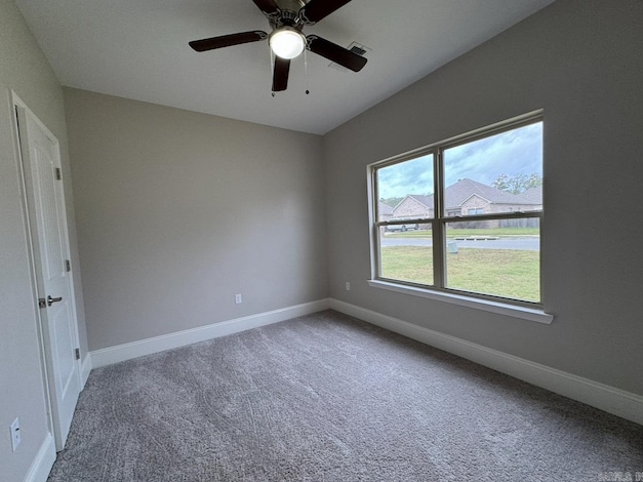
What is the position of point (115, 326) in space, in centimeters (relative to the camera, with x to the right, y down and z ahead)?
(-214, 89, 270)

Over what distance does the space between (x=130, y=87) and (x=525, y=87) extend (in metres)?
3.49

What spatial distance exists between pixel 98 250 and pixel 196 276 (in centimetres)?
95

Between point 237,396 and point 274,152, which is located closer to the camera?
point 237,396

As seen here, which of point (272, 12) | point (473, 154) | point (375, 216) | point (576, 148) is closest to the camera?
point (272, 12)

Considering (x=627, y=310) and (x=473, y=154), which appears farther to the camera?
(x=473, y=154)

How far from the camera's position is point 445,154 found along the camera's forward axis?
2.64 meters

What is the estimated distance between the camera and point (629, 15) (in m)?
1.54

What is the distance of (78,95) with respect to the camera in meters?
2.53

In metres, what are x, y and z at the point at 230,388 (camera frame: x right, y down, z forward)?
(-0.76, 1.23, 2.18)

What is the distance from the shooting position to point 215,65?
7.50ft

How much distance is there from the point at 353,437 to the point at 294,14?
257 cm

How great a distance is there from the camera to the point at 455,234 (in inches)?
103

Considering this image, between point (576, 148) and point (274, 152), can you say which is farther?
point (274, 152)

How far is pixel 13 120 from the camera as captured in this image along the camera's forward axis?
145 centimetres

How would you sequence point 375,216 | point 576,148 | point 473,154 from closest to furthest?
point 576,148, point 473,154, point 375,216

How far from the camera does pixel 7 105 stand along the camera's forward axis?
1.40 m

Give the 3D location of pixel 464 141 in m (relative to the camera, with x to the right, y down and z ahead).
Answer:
(1.35, -0.95, 2.47)

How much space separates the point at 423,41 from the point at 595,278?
2.15 metres

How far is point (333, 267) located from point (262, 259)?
3.77 feet

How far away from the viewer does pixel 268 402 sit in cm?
198

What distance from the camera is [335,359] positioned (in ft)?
8.47

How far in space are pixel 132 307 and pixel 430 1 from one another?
3.74 meters
